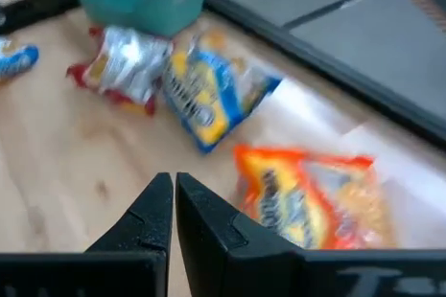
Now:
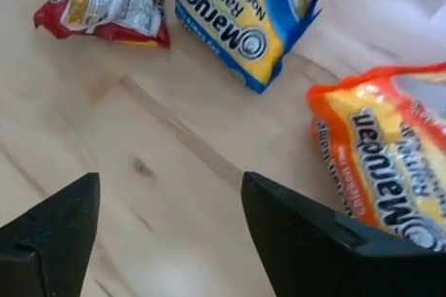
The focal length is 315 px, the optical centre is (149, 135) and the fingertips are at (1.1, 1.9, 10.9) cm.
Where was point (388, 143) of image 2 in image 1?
[280, 193]
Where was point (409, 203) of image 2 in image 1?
[278, 229]
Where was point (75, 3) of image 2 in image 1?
[95, 66]
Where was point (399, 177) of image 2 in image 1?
[278, 213]
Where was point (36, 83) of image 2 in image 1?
[51, 119]
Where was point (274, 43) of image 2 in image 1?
[220, 121]
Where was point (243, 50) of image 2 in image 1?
[197, 118]
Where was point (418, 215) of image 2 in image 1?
[284, 236]
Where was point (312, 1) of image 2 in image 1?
[253, 104]
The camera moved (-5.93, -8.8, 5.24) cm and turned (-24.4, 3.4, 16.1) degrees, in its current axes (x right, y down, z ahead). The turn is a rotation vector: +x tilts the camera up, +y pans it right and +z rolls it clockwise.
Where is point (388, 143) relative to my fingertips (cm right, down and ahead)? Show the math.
Match in image 1: (280, 193)
Lens distortion: small
Corrected for the turn = (280, 193) rotated by (24.4, -3.4, -16.1) degrees = (255, 21)
Disparity in x = 255 − 388 = -133 px
Pixels from centre = 255 − 149 = 106 px
Depth = (focal length × move right − pixels from centre × move ahead) ÷ disparity = (315 × (-5.93) − 106 × 5.24) ÷ (-133) = (-1867.95 − 555.44) ÷ (-133) = -2423.39 ÷ (-133) = 18.2 cm
Right of the camera ≈ 14.0 cm
Down from the camera ≈ 0.5 cm
From the fingertips = (right, down, depth) − fingertips = (14.0, 0.5, 18.2) − (1.1, 1.9, 10.9) = (12.9, -1.4, 7.3) cm
Is that point where the fingertips would close? no
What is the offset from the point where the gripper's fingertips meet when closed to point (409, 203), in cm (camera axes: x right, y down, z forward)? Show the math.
Match in image 1: (278, 229)
Lens distortion: small
Corrected for the turn = (278, 229) rotated by (24.4, -3.4, -16.1) degrees = (257, 58)
Disparity in x = 257 − 409 = -152 px
Pixels from centre = 257 − 149 = 108 px
Depth = (focal length × move right − pixels from centre × move ahead) ÷ disparity = (315 × (-5.93) − 108 × 5.24) ÷ (-152) = (-1867.95 − 565.92) ÷ (-152) = -2433.87 ÷ (-152) = 16.0 cm
Right of the camera ≈ 13.4 cm
Down from the camera ≈ 3.5 cm
From the fingertips = (right, down, depth) − fingertips = (13.4, 3.5, 16.0) − (1.1, 1.9, 10.9) = (12.3, 1.6, 5.1) cm
Is that point where the fingertips would close? no
